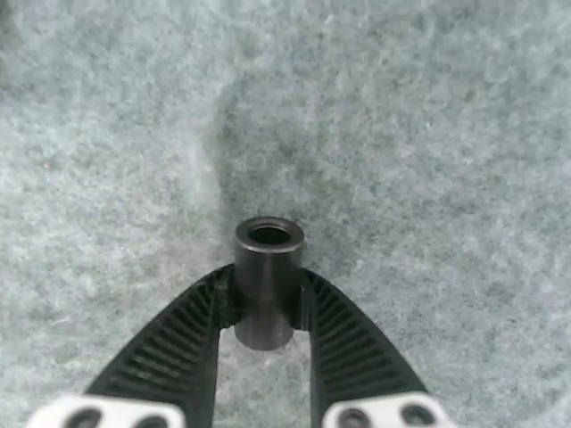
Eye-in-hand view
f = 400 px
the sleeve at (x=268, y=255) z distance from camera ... 10.3 cm
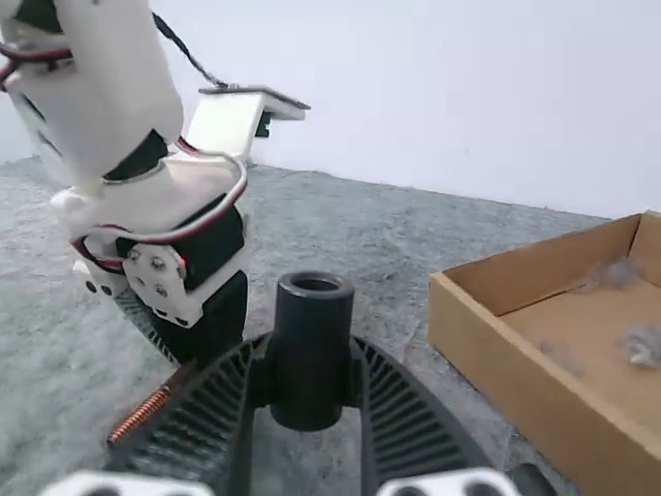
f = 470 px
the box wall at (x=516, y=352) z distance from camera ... 18.4 cm
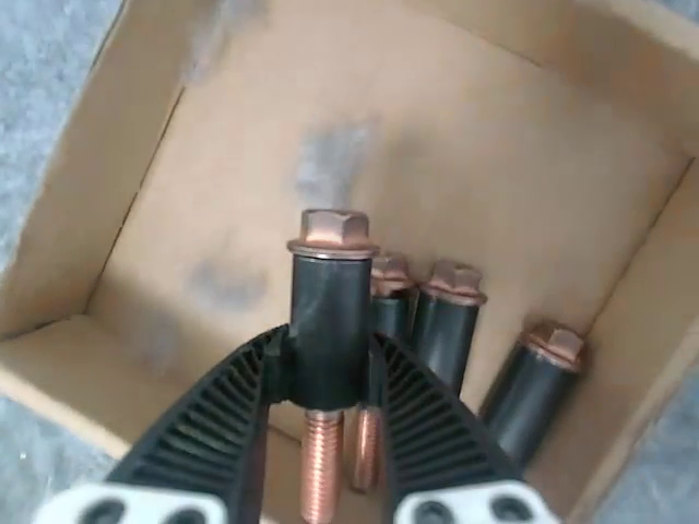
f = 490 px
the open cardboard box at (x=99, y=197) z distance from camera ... 16.6 cm
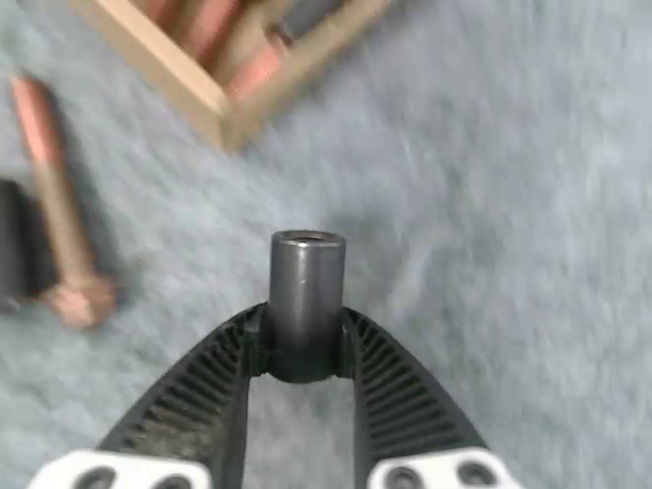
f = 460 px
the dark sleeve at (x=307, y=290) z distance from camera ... 11.3 cm
